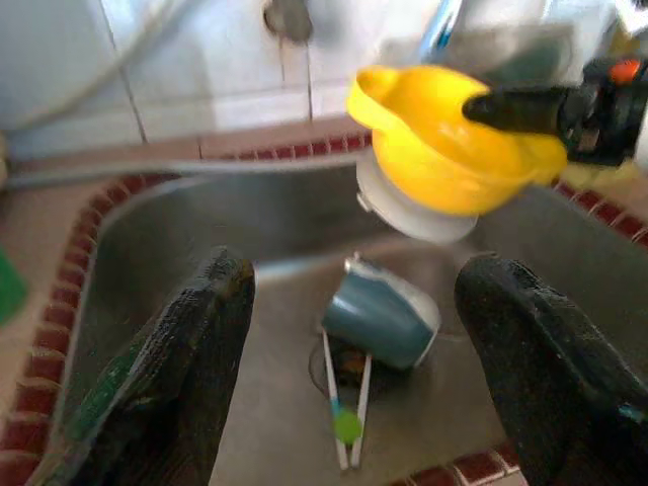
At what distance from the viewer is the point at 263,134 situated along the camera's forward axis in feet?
1.491

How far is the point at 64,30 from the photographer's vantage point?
366 mm

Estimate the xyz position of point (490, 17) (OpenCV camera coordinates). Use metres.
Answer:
(0.191, -0.263, 0.485)

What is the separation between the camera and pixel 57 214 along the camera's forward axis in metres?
0.332

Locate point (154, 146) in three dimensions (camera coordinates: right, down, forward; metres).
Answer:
(-0.185, -0.099, 0.432)

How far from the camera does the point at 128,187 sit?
373mm

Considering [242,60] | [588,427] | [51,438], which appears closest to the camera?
[588,427]

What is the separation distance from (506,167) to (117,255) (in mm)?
310

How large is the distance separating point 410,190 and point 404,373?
21.3cm

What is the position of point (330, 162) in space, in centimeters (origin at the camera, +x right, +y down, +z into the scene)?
(0.1, -7.9, 42.1)

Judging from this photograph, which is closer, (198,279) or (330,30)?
(198,279)

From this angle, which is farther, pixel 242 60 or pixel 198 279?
pixel 242 60

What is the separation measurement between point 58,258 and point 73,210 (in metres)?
0.065

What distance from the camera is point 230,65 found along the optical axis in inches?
16.77

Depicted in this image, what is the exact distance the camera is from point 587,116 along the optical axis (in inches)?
8.61

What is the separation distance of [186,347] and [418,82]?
270 mm

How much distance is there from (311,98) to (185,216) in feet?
0.648

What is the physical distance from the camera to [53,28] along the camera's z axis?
1.188ft

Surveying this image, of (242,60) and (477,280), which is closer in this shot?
(477,280)

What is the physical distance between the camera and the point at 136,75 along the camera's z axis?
0.404 m

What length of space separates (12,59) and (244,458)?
40.2cm

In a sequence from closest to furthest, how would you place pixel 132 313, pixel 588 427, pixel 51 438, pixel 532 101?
pixel 588 427 < pixel 51 438 < pixel 532 101 < pixel 132 313

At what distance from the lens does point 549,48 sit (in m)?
0.412
